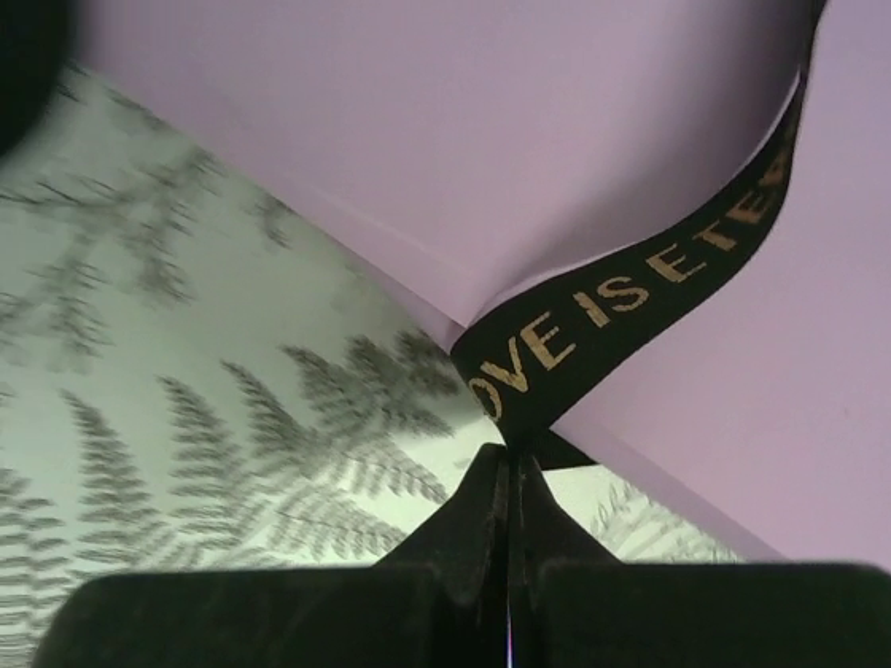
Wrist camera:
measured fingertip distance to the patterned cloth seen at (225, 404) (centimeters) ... 6.6
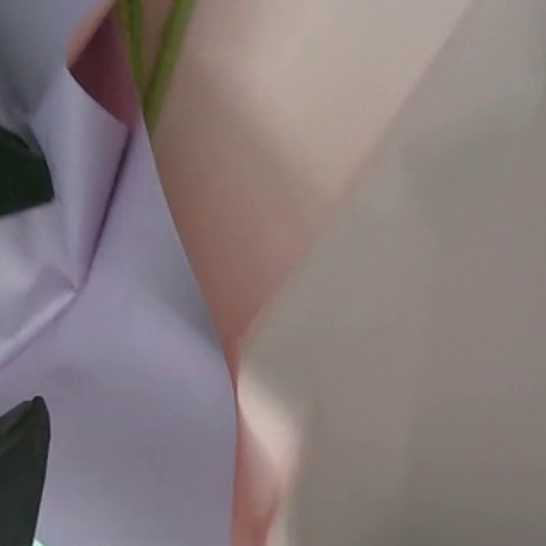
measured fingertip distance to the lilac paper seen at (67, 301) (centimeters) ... 9.1
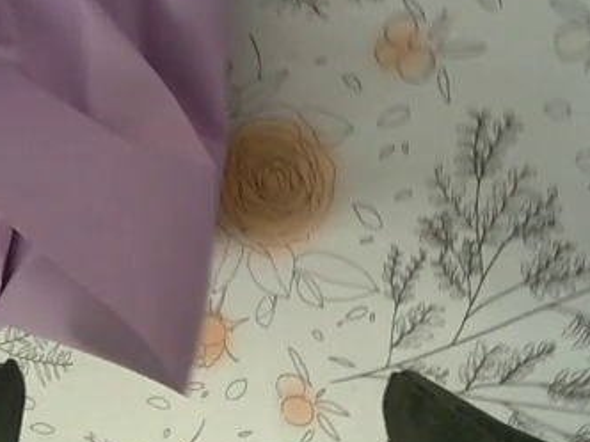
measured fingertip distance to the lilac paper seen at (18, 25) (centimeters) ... 10.3
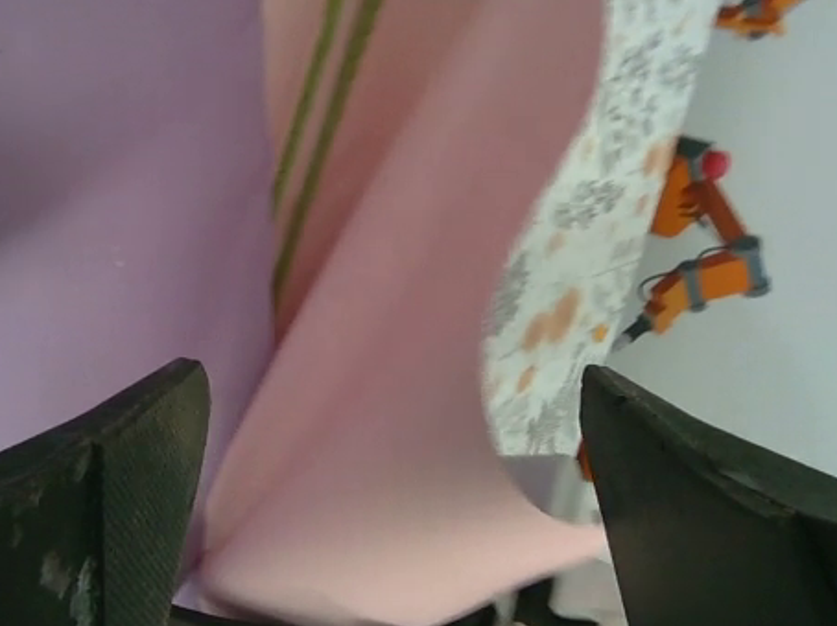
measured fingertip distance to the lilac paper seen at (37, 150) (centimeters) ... 12.6
